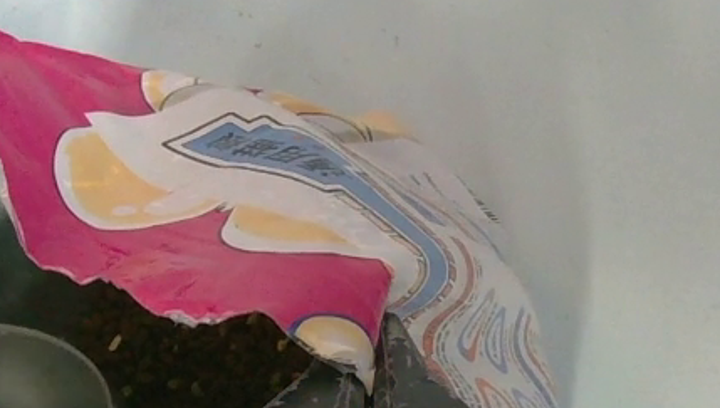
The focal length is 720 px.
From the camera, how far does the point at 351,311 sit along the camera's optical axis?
0.380 ft

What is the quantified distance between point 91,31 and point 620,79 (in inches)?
15.96

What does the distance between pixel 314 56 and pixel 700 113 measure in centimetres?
27.5

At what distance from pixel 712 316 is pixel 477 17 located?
0.27 meters

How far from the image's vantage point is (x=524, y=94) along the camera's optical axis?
1.673 ft

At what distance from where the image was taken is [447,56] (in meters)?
0.53

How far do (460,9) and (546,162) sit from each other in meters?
0.14

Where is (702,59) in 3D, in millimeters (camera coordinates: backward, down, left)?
(-508, -101, -241)

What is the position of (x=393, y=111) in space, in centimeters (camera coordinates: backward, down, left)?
(-51.6, -6.5, -2.4)

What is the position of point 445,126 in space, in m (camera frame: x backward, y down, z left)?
(-0.505, -0.053, -0.060)

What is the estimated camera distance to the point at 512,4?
21.66 inches

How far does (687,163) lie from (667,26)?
115 mm

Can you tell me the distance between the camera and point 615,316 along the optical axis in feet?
1.41

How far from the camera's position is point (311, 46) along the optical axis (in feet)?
1.81

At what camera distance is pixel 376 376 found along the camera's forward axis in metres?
0.11

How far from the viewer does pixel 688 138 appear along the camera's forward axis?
48.0cm

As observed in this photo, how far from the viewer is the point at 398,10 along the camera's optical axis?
559 mm

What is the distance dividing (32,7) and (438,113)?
1.148ft
